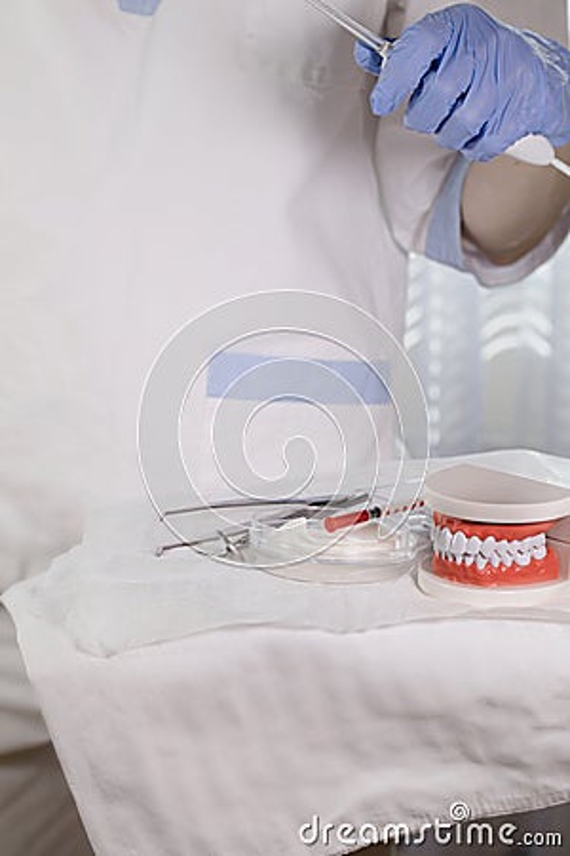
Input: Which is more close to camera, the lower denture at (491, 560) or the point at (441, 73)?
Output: Closer: the lower denture at (491, 560)
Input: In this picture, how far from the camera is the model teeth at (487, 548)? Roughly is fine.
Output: 86 cm or so.
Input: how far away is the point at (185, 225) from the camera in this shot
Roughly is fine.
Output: About 115 cm.
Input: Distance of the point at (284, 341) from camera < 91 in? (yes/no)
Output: yes
